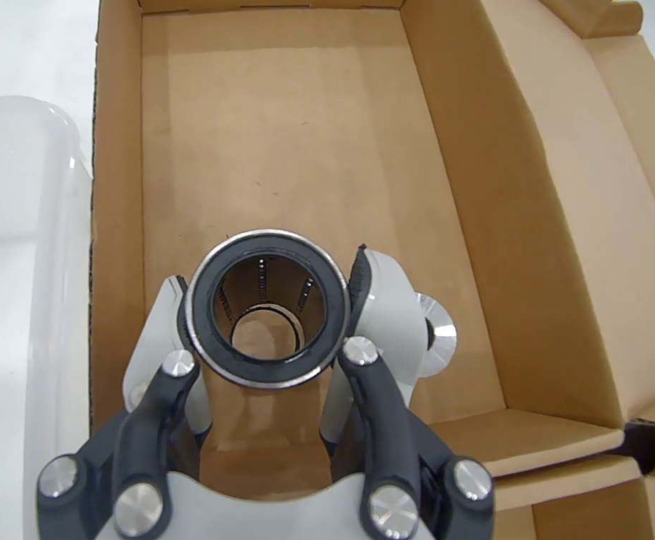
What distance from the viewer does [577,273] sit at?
0.548ft

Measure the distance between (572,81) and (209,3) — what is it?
0.890ft

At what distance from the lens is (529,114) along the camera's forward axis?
185 millimetres

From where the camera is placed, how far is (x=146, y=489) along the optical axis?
0.054 metres

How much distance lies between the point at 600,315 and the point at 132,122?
0.267 metres

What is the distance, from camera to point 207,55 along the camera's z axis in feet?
0.771

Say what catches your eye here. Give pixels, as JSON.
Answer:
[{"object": "linear bearing", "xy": [268, 244]}]

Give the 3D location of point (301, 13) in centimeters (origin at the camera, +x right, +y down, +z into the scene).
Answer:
(-2.0, -20.0, 26.0)

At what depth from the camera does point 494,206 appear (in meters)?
0.210

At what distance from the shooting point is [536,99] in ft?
0.639

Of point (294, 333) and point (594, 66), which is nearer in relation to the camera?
point (294, 333)

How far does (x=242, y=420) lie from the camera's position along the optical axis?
17.9cm

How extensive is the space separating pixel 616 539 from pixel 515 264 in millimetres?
138

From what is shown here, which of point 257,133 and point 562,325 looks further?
point 257,133

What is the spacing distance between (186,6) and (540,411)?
0.351 m

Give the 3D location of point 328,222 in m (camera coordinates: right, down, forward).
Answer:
(0.000, -0.031, 0.219)

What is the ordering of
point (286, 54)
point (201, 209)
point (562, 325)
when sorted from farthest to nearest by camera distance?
point (286, 54)
point (201, 209)
point (562, 325)

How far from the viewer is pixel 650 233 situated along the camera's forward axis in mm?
253
